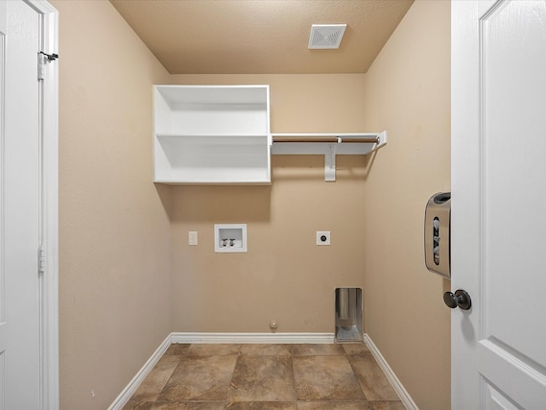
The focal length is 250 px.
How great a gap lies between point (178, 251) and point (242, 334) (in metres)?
1.00

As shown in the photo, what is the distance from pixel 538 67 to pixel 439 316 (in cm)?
114

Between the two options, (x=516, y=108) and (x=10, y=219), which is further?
(x=10, y=219)

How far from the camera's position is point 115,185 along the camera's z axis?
1.59m

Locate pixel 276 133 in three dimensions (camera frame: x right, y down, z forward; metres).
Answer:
(0.04, -0.61, 2.15)

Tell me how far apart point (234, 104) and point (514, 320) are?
2.34 m

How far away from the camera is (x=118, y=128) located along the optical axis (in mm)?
1630

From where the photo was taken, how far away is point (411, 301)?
1.53 m

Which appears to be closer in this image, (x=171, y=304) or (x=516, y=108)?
(x=516, y=108)

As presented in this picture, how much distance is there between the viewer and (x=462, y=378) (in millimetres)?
853

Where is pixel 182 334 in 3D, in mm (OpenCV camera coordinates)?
(-853, 1230, 2397)

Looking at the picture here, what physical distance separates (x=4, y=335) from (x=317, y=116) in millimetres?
2403

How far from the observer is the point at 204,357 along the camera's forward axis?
2155 millimetres

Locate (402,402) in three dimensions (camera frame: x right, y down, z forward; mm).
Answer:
(849, 1291, 1610)

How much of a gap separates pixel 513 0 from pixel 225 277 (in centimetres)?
242

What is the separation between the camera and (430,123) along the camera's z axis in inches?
52.1

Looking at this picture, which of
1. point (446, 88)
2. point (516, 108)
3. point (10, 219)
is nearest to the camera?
point (516, 108)

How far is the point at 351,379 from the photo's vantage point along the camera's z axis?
1833 mm

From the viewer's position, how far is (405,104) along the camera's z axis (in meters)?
1.59

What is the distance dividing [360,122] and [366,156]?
0.34 meters

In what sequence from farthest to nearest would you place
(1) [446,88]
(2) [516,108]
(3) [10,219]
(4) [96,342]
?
(4) [96,342], (1) [446,88], (3) [10,219], (2) [516,108]

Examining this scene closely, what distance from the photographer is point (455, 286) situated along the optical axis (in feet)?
2.89

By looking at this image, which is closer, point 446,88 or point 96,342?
point 446,88
